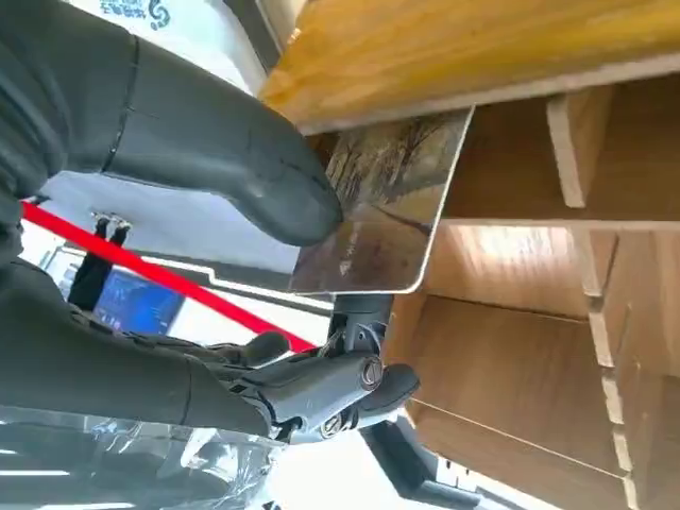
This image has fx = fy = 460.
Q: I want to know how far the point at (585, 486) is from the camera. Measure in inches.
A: I'd say 8.1 in.
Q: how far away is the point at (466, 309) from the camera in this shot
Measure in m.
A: About 0.250 m.
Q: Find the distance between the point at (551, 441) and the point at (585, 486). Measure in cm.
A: About 2.8 cm, straight-line.
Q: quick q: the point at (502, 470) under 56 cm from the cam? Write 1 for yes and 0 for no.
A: 1
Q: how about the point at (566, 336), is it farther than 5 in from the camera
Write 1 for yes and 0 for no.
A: 1
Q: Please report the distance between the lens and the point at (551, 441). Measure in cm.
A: Depth: 20.1 cm.
